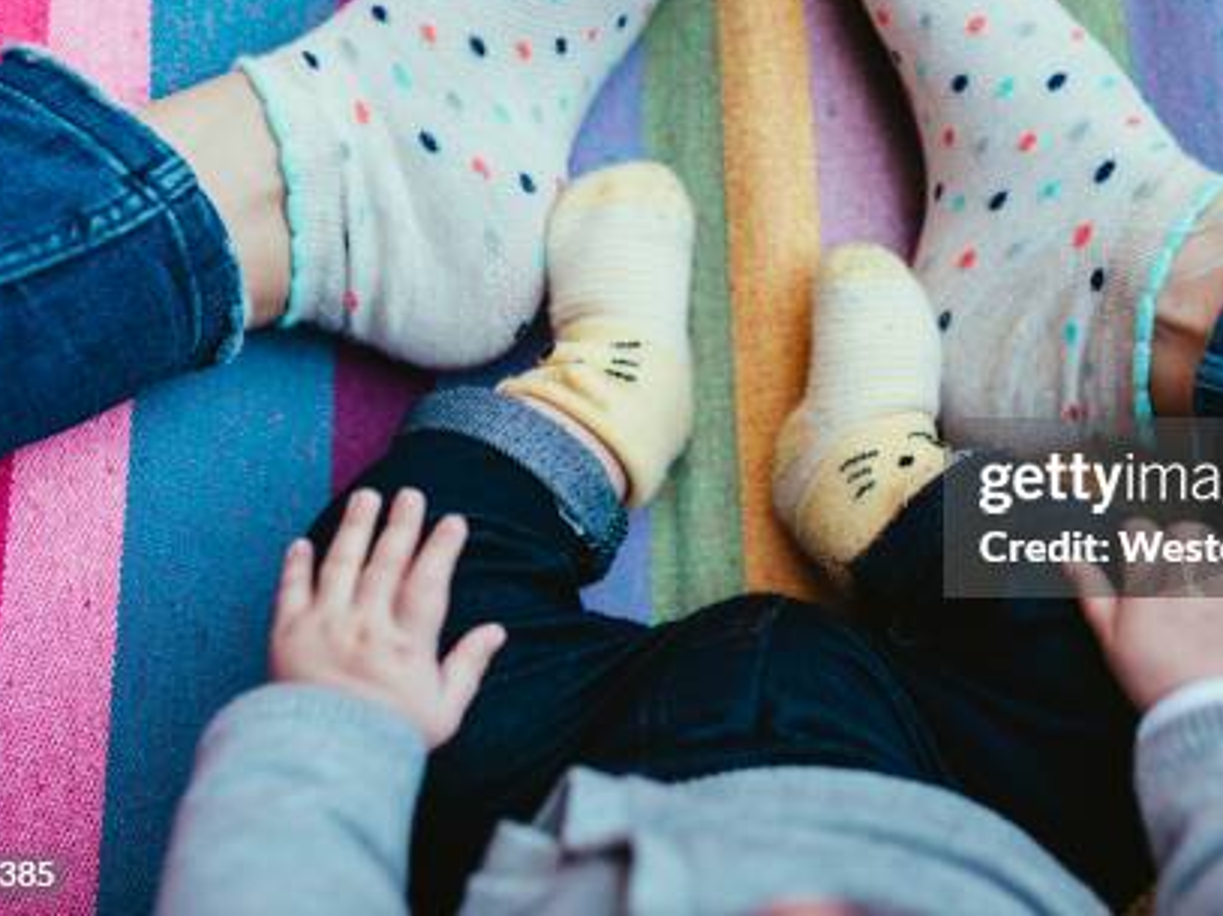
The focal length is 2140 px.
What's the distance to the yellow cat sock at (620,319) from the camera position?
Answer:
The yellow cat sock at (620,319) has a depth from the camera of 715 mm.
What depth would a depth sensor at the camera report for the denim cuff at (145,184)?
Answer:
The scene depth at the denim cuff at (145,184) is 642 mm.
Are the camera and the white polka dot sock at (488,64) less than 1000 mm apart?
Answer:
Yes.
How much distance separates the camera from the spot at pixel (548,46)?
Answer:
Looking through the camera, the spot at pixel (548,46) is about 746 mm away.
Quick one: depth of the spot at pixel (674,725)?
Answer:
The distance between the lens and the spot at pixel (674,725) is 604 mm.
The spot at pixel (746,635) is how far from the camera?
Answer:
From the viewpoint of this photo, the spot at pixel (746,635) is 627 mm away.
